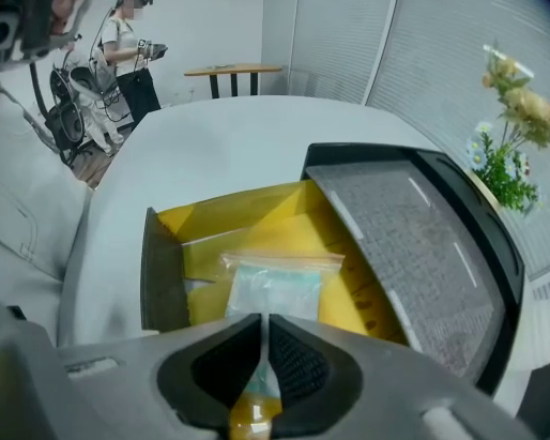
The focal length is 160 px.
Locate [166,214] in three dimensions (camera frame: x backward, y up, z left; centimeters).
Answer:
(-10.3, 0.5, 7.8)

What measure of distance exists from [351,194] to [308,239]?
59 millimetres

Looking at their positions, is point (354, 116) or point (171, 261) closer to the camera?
point (171, 261)

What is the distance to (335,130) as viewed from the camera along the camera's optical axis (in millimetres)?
335

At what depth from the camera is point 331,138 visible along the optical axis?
301 millimetres

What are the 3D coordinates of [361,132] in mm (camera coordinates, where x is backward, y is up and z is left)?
(-357, 218, -213)

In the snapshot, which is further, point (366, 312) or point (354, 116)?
point (354, 116)

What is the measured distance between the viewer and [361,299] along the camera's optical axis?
0.119 m

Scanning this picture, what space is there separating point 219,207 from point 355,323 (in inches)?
5.53

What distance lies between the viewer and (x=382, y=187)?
0.394ft

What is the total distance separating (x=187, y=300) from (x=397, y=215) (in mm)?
171

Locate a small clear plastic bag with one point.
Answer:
(275, 285)

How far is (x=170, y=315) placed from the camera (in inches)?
3.14

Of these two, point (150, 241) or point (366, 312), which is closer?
point (150, 241)

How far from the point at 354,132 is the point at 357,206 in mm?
343

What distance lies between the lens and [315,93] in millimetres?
1199

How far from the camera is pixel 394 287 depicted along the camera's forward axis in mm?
71

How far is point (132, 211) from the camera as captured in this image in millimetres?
156
